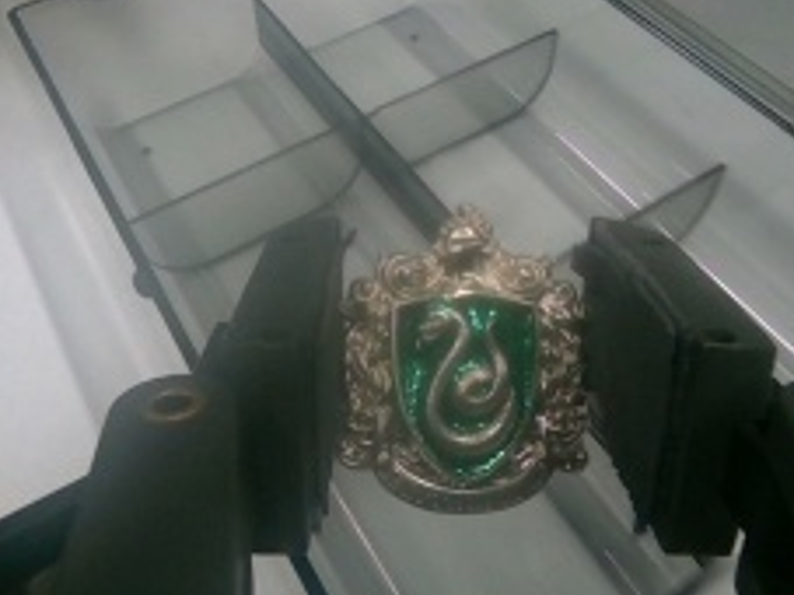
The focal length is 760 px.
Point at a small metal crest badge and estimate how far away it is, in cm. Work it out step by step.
Pixel: (463, 425)
Edges: (463, 208), (463, 509)
Apparent size = 509 - 208 = 301 px
Real size ≈ 3.7 cm
Distance = focal length · real size / apparent size = 760 · 3.7 / 301 = 9.3 cm
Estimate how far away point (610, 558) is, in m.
0.142
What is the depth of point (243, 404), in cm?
7.3
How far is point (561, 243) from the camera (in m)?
0.187
